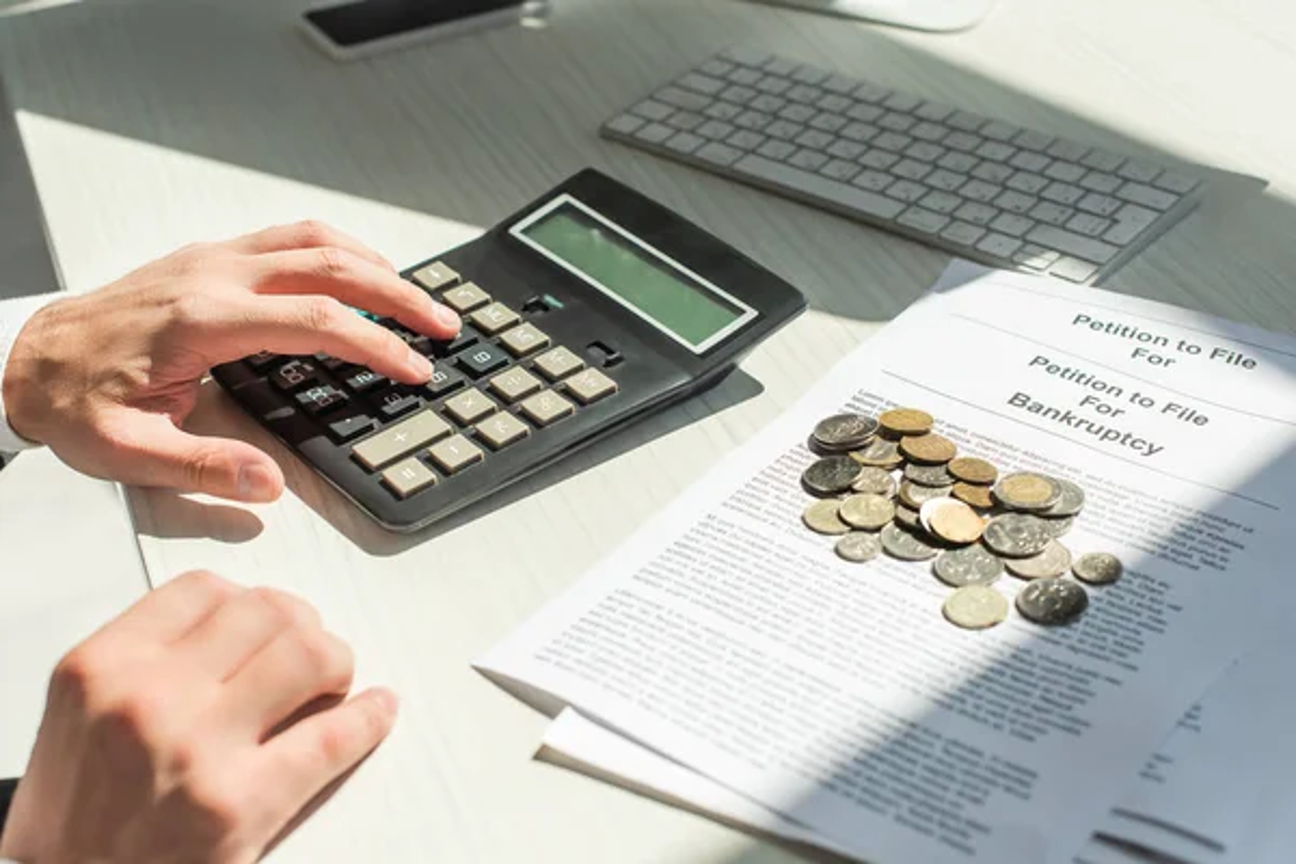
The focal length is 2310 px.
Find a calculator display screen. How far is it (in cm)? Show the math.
Pixel: (633, 273)
Endpoints: (532, 214), (737, 329)
Span in pixels = √((737 − 532)² + (329 − 214)²) = 235 px
Physical span ≈ 9.8 cm
Depth = focal length × physical span / span in pixels = 2310 × 9.8 / 235 = 96.3 cm
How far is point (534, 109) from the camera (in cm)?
116.5
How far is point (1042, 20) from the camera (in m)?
1.221
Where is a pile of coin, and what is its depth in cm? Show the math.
Pixel: (951, 517)
Endpoints: (811, 446), (1107, 584)
Span in pixels = √((1107 − 811)² + (584 − 446)²) = 327 px
Physical span ≈ 12.0 cm
Depth = focal length × physical span / span in pixels = 2310 × 12.0 / 327 = 84.8 cm
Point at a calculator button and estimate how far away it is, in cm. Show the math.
Pixel: (400, 439)
Endpoints: (357, 459), (446, 422)
Span in pixels = √((446 − 357)² + (459 − 422)²) = 96 px
Physical span ≈ 3.7 cm
Depth = focal length × physical span / span in pixels = 2310 × 3.7 / 96 = 89.0 cm
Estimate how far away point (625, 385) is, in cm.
90.6
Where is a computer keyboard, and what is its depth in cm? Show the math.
Pixel: (914, 167)
Endpoints: (625, 111), (1173, 223)
Span in pixels = √((1173 − 625)² + (223 − 111)²) = 559 px
Physical span ≈ 25.9 cm
Depth = focal length × physical span / span in pixels = 2310 × 25.9 / 559 = 107.0 cm
